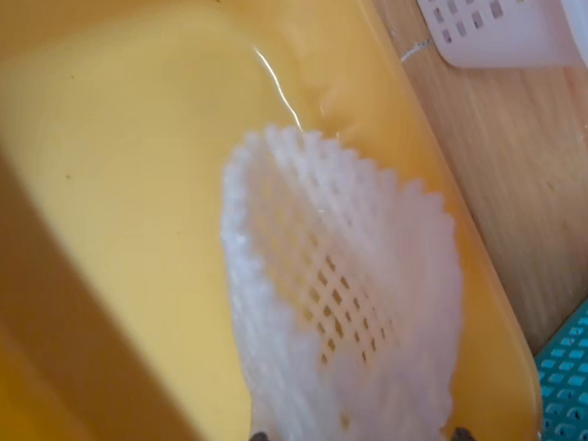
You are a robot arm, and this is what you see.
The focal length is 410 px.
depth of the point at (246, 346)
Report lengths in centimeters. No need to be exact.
~11 centimeters
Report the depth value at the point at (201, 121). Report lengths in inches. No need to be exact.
~7 inches
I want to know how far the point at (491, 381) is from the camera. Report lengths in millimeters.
~173 millimeters
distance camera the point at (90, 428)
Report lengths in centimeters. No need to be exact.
~16 centimeters
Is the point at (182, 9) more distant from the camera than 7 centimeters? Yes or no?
yes
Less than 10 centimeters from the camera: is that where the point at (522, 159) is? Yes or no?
no
